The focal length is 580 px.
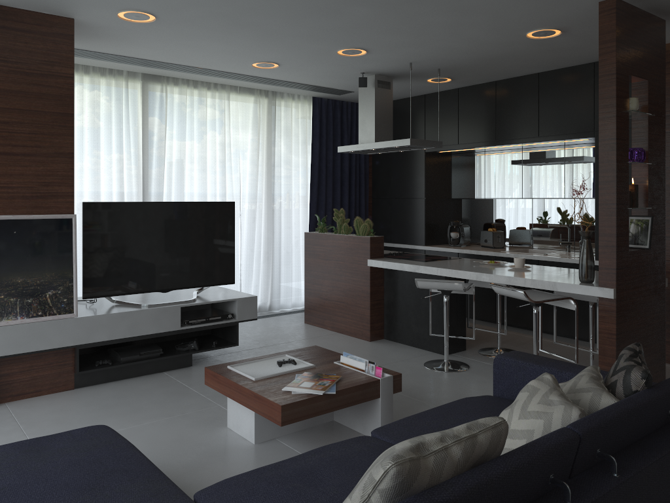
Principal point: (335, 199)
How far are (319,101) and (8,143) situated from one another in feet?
12.9

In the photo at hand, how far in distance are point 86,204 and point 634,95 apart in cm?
390

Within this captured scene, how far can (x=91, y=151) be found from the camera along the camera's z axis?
550 centimetres

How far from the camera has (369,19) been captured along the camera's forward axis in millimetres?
3994

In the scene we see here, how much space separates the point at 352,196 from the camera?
7395 mm

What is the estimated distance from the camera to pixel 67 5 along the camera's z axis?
371 cm

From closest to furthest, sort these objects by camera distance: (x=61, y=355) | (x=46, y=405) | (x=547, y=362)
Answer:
(x=547, y=362) → (x=46, y=405) → (x=61, y=355)

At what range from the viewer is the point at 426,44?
4635 millimetres

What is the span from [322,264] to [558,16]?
3.18 meters

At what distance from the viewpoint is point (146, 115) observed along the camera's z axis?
228 inches

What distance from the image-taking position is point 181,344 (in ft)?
15.4

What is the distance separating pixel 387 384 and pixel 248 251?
143 inches

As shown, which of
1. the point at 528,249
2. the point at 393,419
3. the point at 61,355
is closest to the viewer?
the point at 393,419

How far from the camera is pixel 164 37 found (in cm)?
445

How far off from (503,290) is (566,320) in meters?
1.80

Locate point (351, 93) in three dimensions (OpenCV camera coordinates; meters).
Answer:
(0.19, -1.25, 6.81)

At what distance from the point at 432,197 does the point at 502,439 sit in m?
5.40

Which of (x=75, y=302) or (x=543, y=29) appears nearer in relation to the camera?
(x=75, y=302)

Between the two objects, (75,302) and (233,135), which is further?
(233,135)

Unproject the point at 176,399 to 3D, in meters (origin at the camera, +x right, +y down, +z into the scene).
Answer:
(-1.04, 1.30, 3.79)

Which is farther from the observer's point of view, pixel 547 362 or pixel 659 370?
pixel 659 370

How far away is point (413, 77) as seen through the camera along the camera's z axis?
19.4ft

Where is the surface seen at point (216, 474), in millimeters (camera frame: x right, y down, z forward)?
(-562, 1305, 2749)
